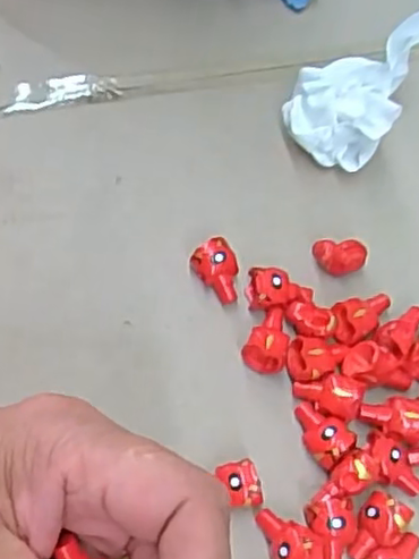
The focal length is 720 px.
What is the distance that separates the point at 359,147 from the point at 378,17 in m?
0.102

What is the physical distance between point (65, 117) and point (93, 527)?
0.703ft

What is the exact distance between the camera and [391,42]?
33.3 centimetres

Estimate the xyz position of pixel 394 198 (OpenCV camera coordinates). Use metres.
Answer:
(0.080, -0.034, 0.329)

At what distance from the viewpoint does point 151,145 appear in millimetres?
335

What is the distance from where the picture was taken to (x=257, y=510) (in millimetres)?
259

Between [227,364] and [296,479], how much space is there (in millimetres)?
52

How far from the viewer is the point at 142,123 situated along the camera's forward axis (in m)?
0.341

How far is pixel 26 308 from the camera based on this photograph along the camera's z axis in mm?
291

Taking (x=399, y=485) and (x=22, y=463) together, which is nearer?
(x=22, y=463)

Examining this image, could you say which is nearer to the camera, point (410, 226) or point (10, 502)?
point (10, 502)

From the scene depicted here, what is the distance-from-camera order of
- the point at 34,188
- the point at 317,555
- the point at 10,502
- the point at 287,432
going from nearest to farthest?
the point at 10,502
the point at 317,555
the point at 287,432
the point at 34,188

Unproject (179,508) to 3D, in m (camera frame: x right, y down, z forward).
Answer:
(-0.007, 0.053, 0.161)

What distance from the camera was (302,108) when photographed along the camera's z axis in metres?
0.322

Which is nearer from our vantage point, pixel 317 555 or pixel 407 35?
pixel 317 555

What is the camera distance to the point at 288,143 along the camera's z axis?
33.0 centimetres

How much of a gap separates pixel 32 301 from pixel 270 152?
123 mm

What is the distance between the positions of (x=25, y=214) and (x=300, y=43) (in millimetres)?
161

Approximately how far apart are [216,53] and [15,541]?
0.262 meters

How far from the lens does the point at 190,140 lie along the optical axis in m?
0.336

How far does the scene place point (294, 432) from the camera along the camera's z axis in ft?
0.903

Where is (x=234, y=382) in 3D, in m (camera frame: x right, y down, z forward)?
(0.010, 0.041, 0.284)

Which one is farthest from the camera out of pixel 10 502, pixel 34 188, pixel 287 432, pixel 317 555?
pixel 34 188
